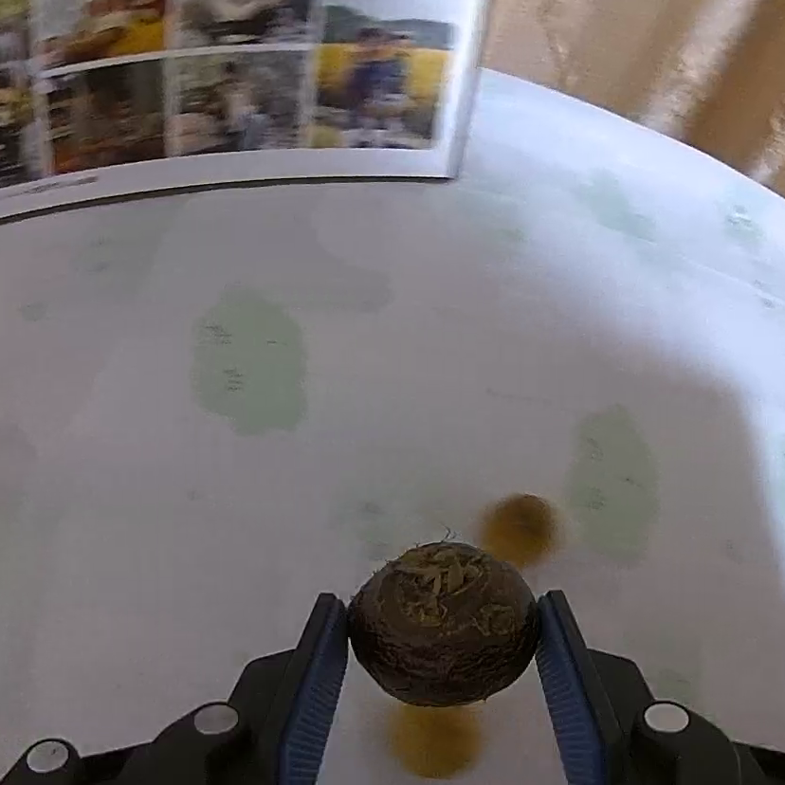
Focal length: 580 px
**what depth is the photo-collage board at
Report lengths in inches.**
7.2in or so.

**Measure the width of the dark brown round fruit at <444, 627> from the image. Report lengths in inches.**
Something like 1.4in.

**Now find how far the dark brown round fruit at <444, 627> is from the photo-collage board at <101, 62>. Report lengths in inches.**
They're about 10.6in apart.

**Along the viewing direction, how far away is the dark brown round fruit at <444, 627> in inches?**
Roughly 4.2in.

